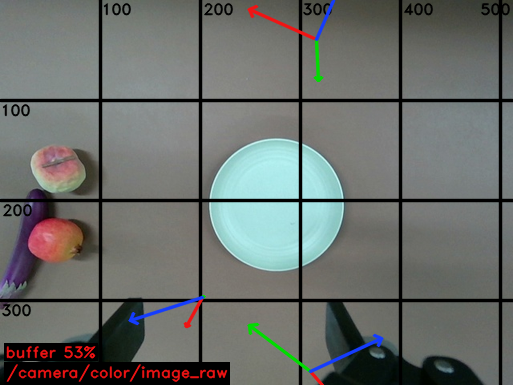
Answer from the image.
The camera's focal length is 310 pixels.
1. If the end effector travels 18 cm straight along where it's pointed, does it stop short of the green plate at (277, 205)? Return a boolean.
true
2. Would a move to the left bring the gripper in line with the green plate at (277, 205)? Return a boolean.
false
